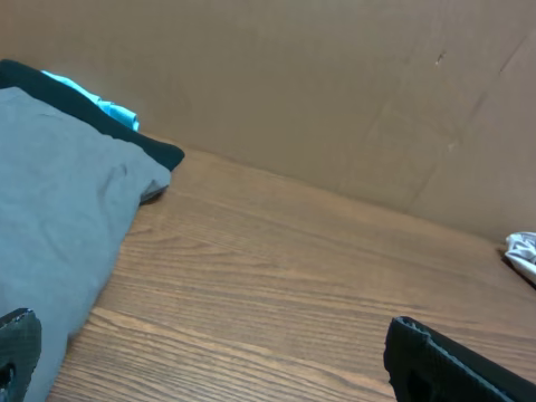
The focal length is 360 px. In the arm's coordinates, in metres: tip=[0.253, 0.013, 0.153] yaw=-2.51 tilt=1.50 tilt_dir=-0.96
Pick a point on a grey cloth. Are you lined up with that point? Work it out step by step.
Grey cloth: at (2, 191)
Spot straight below the gripper: below the image
Gap right in the image ≈ -0.148 m
Gap up in the image ≈ 0.196 m
Image right, in the arm's axes = (cos(yaw), sin(yaw)) = (cos(-2.51), sin(-2.51)) = (-0.807, -0.590)
Image up, in the arm's axes = (-sin(yaw), cos(yaw)) = (0.590, -0.807)
Move = gap right × image right + gap up × image up = -0.148 × (-0.807, -0.590) + 0.196 × (0.590, -0.807) = (0.235, -0.071) m
Goal = tip + move = (0.253, 0.013) + (0.235, -0.071) = (0.488, -0.058) m
Distance to move = √(0.235² + (-0.071)²) = 0.245 m
Lined up (within 0.02 m)? 0.245 ≥ 0.02, so no
